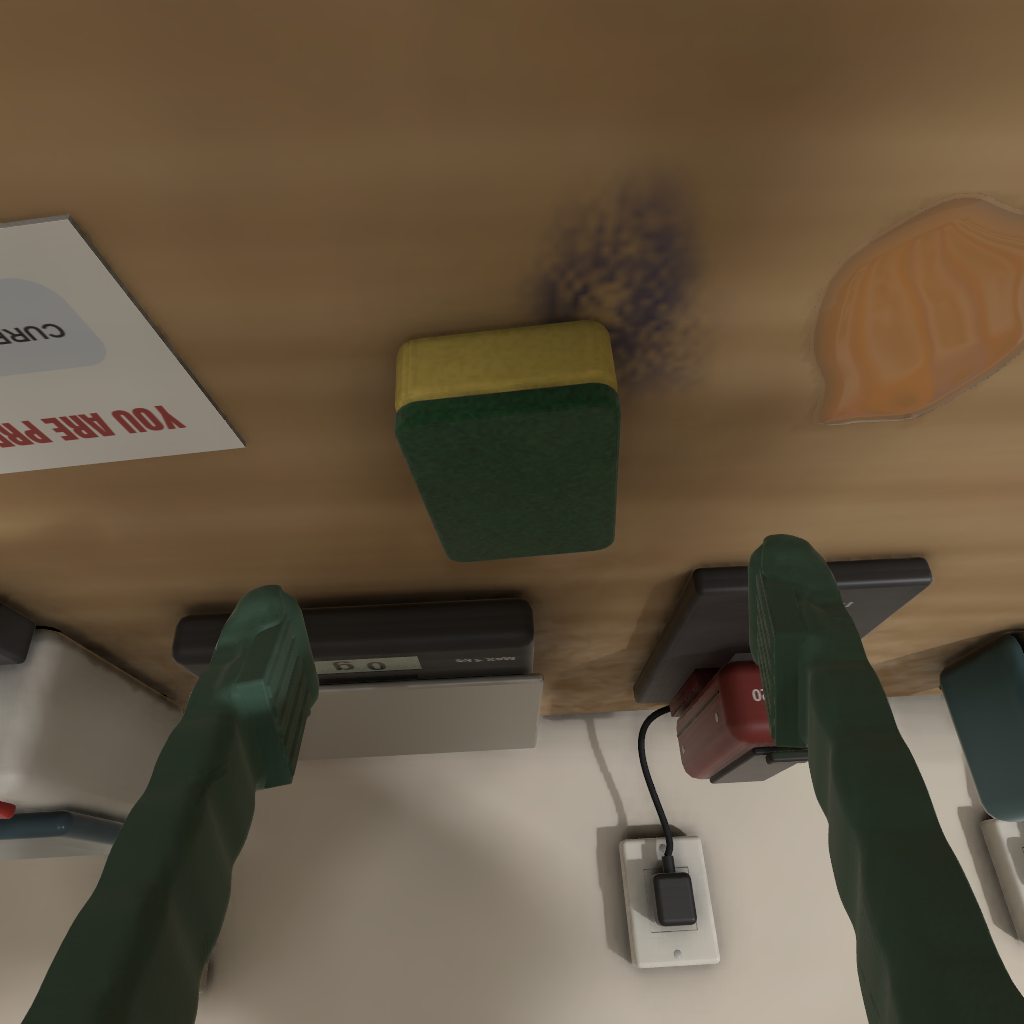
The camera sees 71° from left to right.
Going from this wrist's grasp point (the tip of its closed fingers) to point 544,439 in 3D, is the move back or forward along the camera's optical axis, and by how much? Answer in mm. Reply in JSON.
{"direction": "forward", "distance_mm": 34}

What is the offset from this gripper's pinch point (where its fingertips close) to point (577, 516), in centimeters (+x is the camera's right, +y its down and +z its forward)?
(2.0, -2.5, 7.7)

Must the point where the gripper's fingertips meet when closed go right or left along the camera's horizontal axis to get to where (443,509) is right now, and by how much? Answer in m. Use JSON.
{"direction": "left", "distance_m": 0.026}

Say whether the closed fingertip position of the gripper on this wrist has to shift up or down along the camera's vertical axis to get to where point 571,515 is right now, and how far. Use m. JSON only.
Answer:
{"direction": "up", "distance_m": 0.026}

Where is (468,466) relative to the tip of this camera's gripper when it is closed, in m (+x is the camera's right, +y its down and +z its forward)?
(-0.016, -0.041, 0.045)

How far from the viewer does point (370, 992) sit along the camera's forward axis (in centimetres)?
56.0

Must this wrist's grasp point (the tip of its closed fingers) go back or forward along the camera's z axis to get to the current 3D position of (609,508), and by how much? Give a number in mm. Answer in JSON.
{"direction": "forward", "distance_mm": 73}

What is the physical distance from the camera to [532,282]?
19.9 cm

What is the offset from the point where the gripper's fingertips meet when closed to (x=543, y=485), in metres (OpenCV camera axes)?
(0.007, -0.035, 0.057)

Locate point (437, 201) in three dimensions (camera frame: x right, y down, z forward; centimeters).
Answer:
(-1.8, -7.5, 17.4)

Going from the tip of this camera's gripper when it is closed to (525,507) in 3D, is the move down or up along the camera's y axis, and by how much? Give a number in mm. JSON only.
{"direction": "up", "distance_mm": 28}

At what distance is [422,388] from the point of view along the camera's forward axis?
20.4 cm

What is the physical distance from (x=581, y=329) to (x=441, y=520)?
8.2 centimetres

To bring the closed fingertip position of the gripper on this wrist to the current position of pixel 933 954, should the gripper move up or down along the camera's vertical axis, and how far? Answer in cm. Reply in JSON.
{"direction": "down", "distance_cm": 1.8}

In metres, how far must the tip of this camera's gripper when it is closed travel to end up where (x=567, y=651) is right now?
0.321

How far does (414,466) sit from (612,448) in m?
0.060

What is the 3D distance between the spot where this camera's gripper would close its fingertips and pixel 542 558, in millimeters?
181

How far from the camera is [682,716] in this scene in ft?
1.721

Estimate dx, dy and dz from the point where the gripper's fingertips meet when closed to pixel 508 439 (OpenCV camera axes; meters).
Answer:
(-0.004, -0.048, 0.033)

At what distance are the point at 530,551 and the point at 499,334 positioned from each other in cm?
9.3
